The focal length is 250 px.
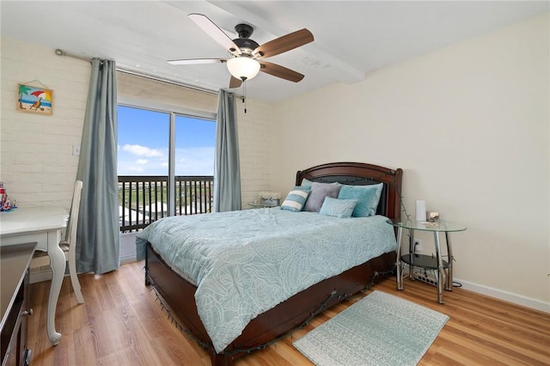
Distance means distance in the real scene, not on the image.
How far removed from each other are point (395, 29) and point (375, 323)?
8.38 ft

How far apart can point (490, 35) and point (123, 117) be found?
4418 mm

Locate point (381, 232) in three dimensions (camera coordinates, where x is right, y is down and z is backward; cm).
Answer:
(112, 52, -256)

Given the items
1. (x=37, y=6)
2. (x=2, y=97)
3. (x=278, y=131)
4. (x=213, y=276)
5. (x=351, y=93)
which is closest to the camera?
(x=213, y=276)

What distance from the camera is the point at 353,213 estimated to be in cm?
281

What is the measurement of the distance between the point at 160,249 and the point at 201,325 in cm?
83

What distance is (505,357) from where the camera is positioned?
1526 mm

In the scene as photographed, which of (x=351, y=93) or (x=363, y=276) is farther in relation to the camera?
(x=351, y=93)

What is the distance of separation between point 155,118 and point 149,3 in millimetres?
2113

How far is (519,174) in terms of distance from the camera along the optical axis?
216 centimetres

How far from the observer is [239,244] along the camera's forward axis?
1.59m

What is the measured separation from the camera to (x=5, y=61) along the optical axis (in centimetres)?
246

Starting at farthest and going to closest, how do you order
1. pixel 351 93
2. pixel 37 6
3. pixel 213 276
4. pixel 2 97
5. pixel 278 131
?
pixel 278 131 > pixel 351 93 > pixel 2 97 > pixel 37 6 > pixel 213 276

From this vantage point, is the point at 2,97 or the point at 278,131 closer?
the point at 2,97

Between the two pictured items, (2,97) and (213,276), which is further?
(2,97)

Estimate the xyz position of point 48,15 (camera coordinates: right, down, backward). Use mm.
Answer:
(-1964, -1457, -2131)

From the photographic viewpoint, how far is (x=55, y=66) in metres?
2.70

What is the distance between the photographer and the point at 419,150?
9.12 feet

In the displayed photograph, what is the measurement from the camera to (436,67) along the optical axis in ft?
8.64

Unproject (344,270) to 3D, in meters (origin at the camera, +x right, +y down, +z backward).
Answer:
(0.58, 0.74, -2.07)

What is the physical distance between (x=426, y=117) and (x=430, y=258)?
5.01ft

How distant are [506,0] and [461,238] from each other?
207 cm

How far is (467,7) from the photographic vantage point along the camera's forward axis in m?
1.99
